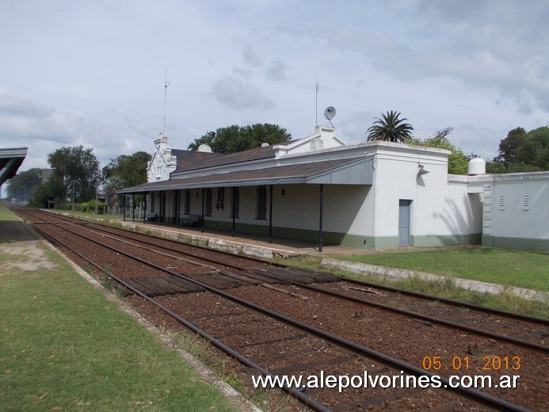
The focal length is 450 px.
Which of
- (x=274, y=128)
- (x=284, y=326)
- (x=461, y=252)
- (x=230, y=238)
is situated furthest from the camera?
(x=274, y=128)

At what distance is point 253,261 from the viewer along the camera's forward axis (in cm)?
1528

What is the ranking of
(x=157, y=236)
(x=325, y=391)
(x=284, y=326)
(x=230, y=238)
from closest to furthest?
(x=325, y=391), (x=284, y=326), (x=230, y=238), (x=157, y=236)

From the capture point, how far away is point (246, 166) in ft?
88.1

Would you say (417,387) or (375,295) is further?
(375,295)

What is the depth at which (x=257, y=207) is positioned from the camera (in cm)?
2458

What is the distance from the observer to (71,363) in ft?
16.1

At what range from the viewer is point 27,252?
15352 mm

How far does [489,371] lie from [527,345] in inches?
45.4

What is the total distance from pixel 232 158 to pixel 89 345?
84.8 feet

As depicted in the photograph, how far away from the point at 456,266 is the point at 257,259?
644cm

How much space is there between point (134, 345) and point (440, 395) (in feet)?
11.8

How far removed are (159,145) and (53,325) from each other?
35.8 metres

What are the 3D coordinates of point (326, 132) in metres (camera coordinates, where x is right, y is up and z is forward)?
(3.18, 4.46, 27.58)

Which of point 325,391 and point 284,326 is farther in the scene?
point 284,326

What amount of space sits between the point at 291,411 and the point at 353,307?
4602 mm

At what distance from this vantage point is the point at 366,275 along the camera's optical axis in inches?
493

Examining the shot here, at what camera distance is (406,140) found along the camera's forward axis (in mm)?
50500

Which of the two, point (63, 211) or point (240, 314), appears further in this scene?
point (63, 211)

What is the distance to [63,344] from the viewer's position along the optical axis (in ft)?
18.1

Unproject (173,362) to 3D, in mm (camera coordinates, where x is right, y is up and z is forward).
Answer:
(-1134, -1749, 5062)

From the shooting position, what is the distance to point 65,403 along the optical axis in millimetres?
3934

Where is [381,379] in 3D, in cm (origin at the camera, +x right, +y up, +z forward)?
(120, -194, 508)
